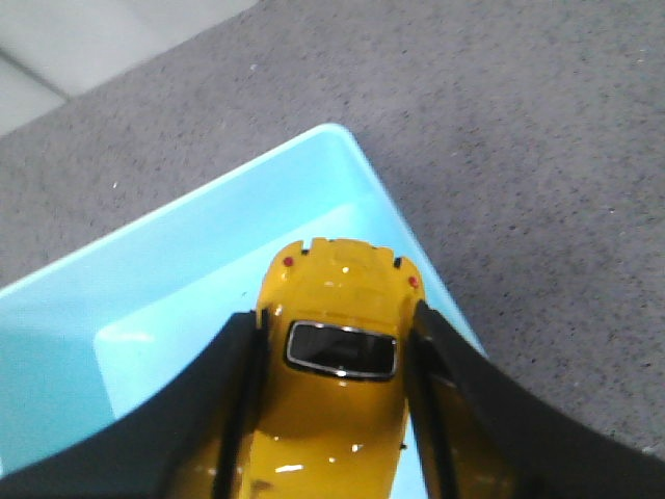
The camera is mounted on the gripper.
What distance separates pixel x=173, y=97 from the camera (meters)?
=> The depth is 0.425 meters.
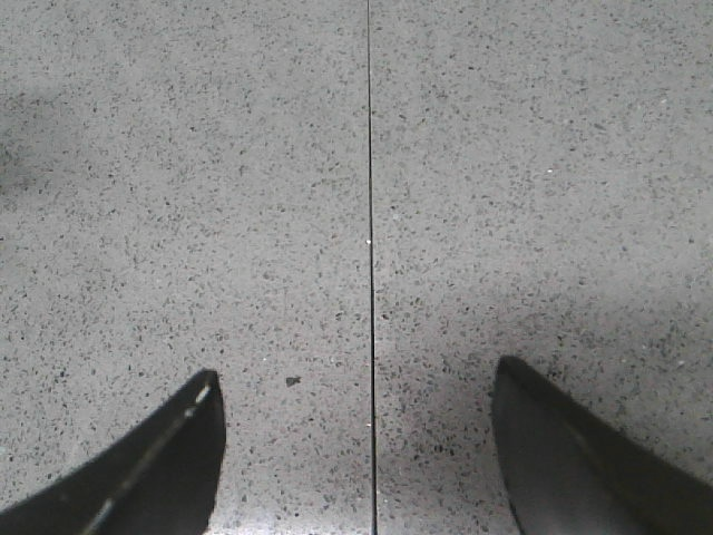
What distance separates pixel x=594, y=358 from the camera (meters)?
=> The depth is 0.254 meters.
